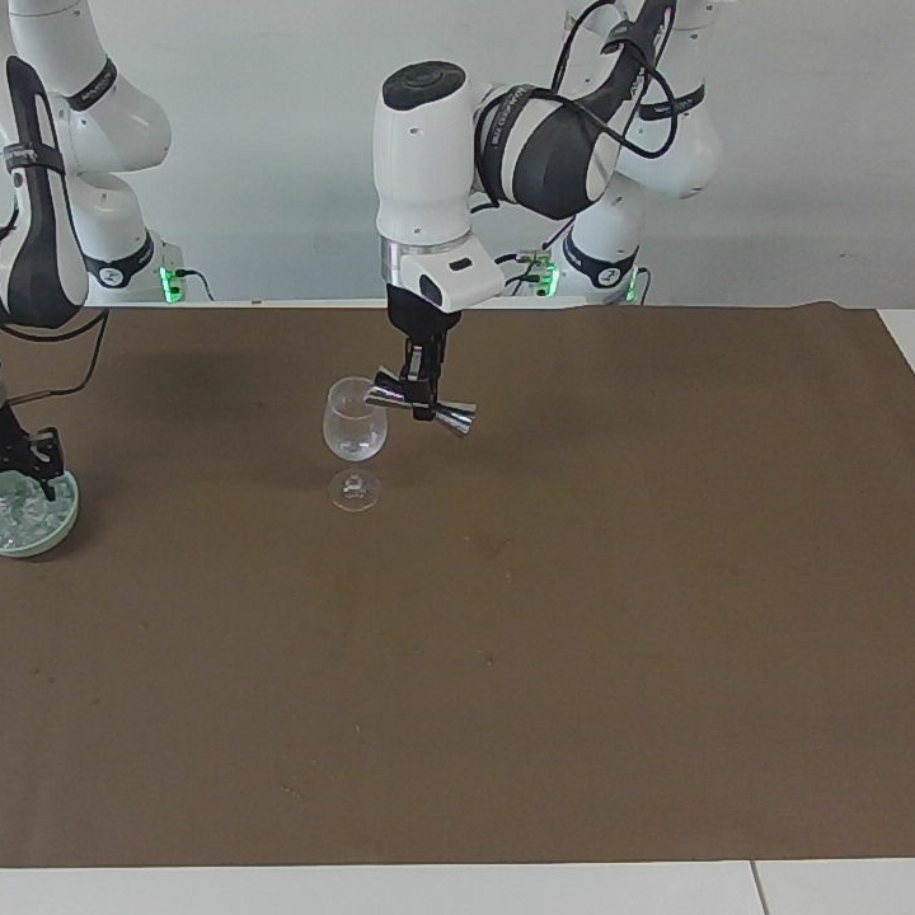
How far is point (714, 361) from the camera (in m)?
1.188
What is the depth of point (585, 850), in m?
0.791
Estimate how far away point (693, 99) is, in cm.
106.1
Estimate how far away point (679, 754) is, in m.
0.852
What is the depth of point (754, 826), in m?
0.807
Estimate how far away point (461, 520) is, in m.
1.022
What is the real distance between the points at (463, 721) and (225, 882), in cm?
29.5
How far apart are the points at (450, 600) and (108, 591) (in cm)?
41.8
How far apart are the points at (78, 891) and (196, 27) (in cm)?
144.0
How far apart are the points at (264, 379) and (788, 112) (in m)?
1.344
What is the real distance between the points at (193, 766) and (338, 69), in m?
1.332
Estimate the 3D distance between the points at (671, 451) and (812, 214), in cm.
121.2
